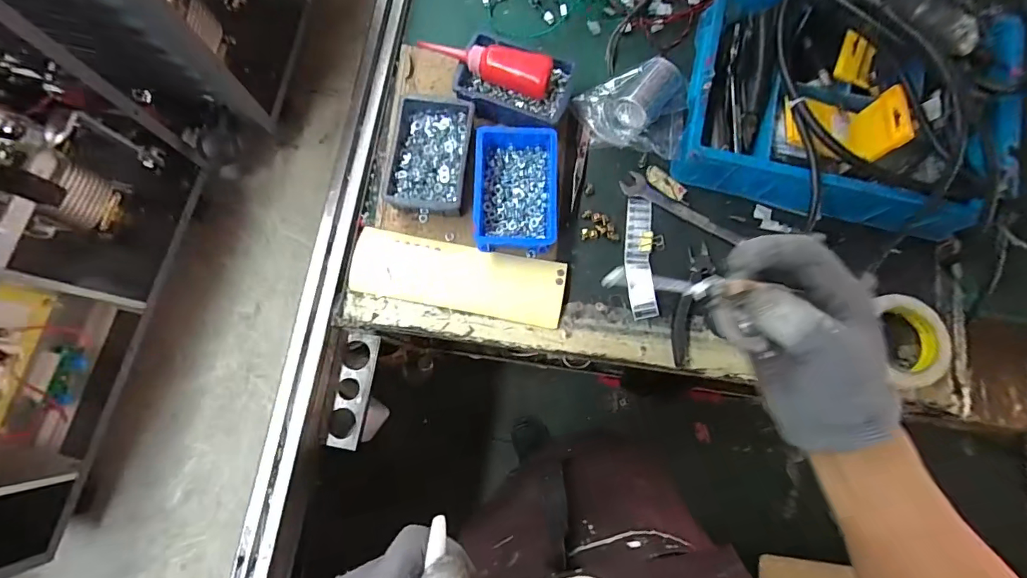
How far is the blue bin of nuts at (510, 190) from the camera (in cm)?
57.6
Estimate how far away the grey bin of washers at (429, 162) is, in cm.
58.6
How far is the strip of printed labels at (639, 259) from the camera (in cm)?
58.5
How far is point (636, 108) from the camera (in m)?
0.583
